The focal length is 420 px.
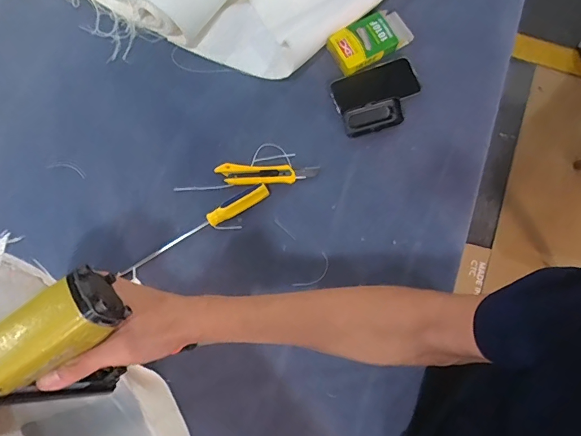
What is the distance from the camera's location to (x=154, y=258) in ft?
2.378

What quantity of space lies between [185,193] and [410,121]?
0.434m

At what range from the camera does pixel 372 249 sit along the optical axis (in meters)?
0.728

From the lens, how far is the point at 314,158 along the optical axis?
2.466 feet

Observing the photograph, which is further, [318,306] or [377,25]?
[377,25]

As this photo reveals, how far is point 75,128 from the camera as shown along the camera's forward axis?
785 mm

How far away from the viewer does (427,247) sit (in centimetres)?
72.0

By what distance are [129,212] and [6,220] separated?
20.7cm

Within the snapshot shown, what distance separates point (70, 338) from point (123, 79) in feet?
2.071

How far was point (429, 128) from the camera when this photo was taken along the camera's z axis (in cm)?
77.8

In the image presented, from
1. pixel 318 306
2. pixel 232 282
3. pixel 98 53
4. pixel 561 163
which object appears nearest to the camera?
pixel 318 306

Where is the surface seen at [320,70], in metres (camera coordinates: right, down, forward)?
(0.059, -0.279, 0.795)

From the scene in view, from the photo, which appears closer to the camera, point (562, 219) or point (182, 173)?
point (182, 173)

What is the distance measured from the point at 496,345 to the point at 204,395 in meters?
0.479

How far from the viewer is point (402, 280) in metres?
0.713

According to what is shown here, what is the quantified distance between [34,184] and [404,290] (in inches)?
26.66

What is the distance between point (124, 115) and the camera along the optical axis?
79.0cm

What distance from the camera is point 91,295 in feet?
0.976

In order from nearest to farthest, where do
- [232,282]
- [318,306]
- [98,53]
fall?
1. [318,306]
2. [232,282]
3. [98,53]

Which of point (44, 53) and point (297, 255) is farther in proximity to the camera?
point (44, 53)

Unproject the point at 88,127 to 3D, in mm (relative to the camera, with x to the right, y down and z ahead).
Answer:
(-368, -164, 784)

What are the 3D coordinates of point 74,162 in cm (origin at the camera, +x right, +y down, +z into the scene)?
(-38.4, -9.8, 76.7)

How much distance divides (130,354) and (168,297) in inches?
2.26
